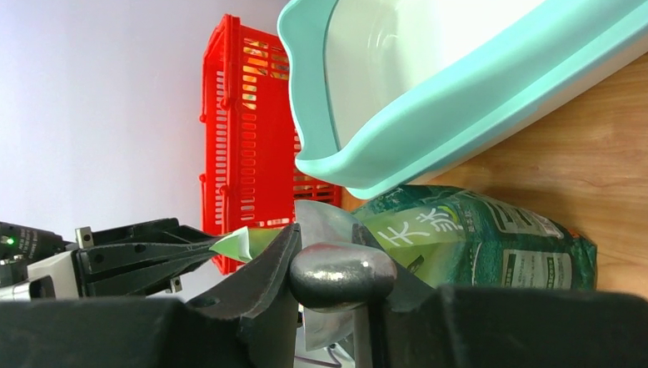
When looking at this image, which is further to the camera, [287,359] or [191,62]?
[191,62]

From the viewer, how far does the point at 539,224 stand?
0.952 ft

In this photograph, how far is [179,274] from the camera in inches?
13.76

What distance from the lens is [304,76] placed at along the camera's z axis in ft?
1.774

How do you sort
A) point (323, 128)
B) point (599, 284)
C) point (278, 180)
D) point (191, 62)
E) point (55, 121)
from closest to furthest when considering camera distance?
1. point (599, 284)
2. point (323, 128)
3. point (278, 180)
4. point (55, 121)
5. point (191, 62)

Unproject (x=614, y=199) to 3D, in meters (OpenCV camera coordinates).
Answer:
(0.244, 0.013, 0.296)

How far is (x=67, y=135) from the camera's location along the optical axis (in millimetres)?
807

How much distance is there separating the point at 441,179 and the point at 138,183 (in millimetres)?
731

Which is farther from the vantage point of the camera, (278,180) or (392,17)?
(278,180)

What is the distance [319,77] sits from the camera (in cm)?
56.8

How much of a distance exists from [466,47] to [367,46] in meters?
0.205

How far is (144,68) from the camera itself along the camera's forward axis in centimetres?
86.4

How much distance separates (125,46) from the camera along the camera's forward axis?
84.2 centimetres

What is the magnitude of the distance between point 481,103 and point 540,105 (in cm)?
4.2

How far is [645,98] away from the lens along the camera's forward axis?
276mm

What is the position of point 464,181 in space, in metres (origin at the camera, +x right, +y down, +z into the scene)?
(0.175, -0.003, 0.443)

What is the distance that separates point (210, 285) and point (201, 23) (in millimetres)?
688

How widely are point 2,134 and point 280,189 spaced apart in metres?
0.622

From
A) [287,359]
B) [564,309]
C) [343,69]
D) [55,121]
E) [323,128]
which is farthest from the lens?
[55,121]

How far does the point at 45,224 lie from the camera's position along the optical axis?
0.800 meters

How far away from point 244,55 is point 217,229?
45.7 centimetres

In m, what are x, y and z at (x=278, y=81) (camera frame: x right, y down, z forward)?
(-0.081, -0.182, 0.638)
